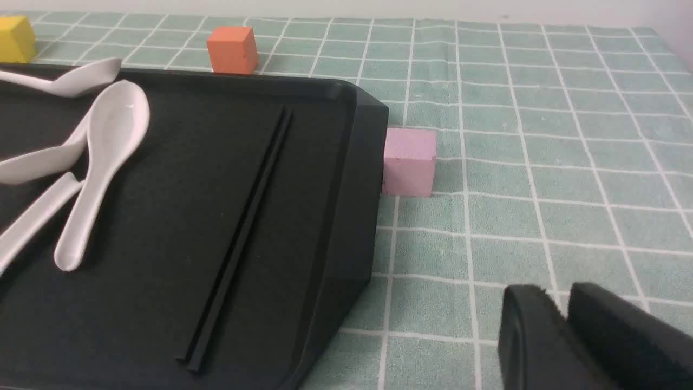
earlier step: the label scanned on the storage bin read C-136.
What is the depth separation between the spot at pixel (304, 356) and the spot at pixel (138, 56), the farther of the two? Something like 26.6 cm.
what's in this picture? a black tray holding white spoons and a pair of black sticks sits on a green surface with a white grid, with a few small colored blocks around it and dark gripper fingers at the bottom edge.
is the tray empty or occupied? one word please occupied
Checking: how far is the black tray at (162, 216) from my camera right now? It's about 31.9 cm away.
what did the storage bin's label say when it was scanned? the storage bin's label read C-136.
